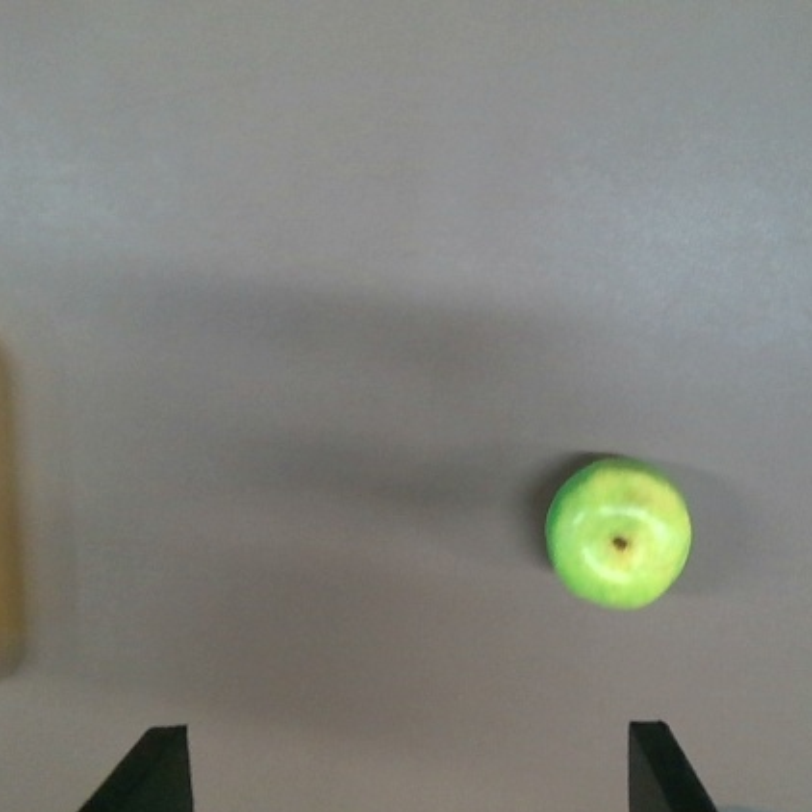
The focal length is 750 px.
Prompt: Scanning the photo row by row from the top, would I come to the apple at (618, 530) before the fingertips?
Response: Yes.

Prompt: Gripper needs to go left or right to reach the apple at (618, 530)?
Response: Looks like right.

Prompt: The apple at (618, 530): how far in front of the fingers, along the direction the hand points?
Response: It's 224 mm.

